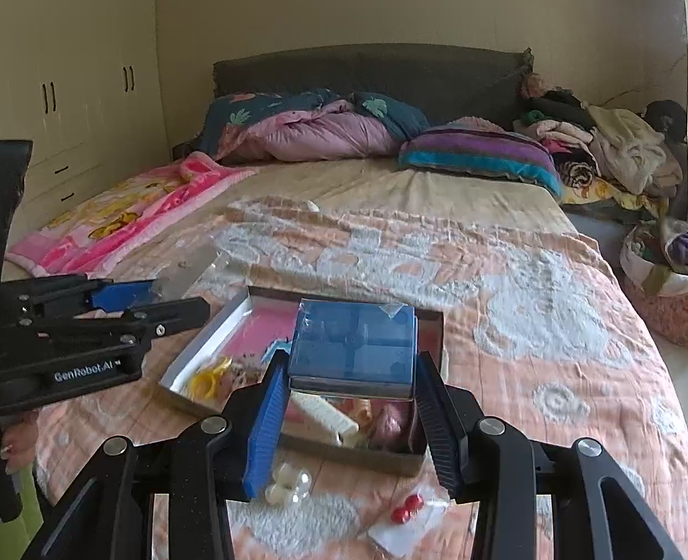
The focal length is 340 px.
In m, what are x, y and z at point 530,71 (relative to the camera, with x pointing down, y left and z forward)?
(-1.256, -1.116, 1.552)

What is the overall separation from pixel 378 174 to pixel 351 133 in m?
0.272

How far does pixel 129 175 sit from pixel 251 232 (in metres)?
2.304

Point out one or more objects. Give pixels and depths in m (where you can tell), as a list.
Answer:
- cream comb-like clip (325, 414): 0.315 m
- small blue-tinted clear case (353, 350)

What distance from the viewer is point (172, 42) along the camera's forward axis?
2.120m

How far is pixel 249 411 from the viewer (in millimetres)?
80

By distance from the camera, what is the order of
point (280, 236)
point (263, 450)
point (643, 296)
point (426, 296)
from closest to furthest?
point (263, 450) < point (426, 296) < point (280, 236) < point (643, 296)

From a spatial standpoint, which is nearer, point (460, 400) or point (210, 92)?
point (460, 400)

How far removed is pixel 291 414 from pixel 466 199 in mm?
827

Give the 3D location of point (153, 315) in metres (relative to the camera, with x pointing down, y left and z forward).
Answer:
(0.019, 0.099, 0.157)

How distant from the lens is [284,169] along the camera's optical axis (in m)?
1.366

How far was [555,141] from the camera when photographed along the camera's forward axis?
1.291 m

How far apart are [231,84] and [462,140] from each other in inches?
70.65

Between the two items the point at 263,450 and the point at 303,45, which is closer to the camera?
the point at 263,450

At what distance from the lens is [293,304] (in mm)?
513

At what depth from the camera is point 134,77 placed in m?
2.059

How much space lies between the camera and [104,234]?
837 millimetres

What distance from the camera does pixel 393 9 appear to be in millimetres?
1711
